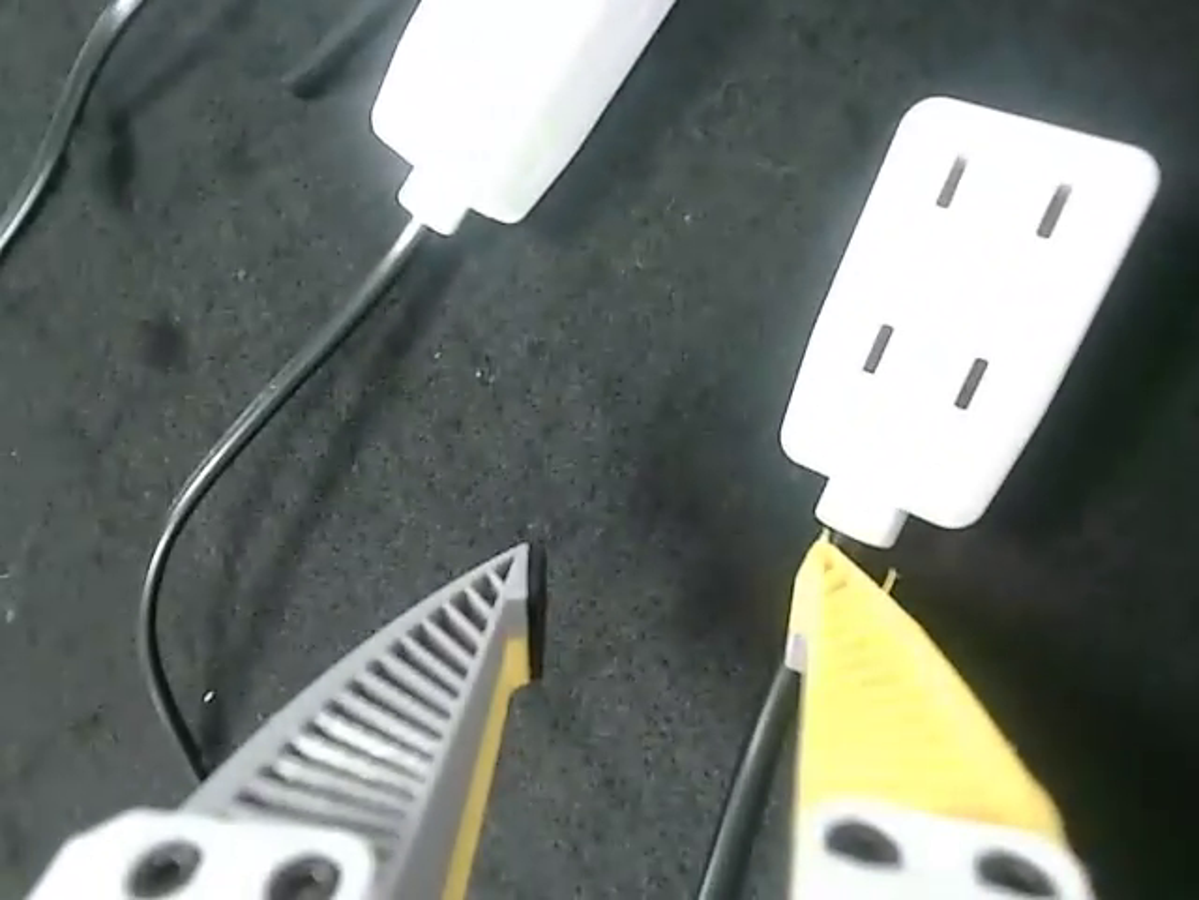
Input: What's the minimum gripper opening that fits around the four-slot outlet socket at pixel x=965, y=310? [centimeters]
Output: 3.0
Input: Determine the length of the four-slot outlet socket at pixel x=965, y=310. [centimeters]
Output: 5.6
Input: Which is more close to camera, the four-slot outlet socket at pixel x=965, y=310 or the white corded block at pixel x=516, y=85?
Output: four-slot outlet socket
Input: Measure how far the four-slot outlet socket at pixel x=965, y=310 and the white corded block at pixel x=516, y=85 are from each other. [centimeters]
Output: 7.3
